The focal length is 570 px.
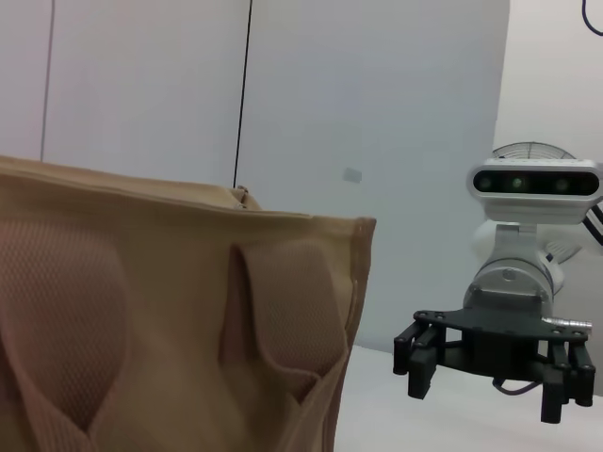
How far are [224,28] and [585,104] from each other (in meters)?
1.459

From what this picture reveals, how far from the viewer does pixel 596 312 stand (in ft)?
4.359

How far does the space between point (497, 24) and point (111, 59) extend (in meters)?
0.514

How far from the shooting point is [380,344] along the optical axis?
87.8 cm

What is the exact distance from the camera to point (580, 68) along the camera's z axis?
6.118ft

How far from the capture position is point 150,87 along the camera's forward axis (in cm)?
71.8

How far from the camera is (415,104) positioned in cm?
84.0

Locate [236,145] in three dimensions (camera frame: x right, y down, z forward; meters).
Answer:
(-0.094, -0.134, 0.926)

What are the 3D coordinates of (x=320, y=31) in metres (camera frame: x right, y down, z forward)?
(0.039, -0.303, 0.885)

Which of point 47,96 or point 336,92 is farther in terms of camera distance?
point 336,92

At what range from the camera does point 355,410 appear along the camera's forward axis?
2.029 feet

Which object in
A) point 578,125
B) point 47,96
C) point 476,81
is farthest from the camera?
point 578,125

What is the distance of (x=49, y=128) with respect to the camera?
1.925 ft

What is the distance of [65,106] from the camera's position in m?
0.602

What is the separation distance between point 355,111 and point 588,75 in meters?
1.339

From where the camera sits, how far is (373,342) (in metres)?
0.881

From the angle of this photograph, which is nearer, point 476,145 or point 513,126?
point 476,145

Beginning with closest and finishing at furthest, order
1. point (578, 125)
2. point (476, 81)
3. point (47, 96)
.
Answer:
point (47, 96) < point (476, 81) < point (578, 125)

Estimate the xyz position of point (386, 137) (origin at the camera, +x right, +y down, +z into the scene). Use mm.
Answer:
(137, -137, 857)

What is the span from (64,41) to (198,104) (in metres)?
0.246

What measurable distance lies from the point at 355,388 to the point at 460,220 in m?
0.295

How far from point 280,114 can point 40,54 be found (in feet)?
1.360

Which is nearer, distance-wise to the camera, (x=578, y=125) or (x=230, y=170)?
(x=230, y=170)
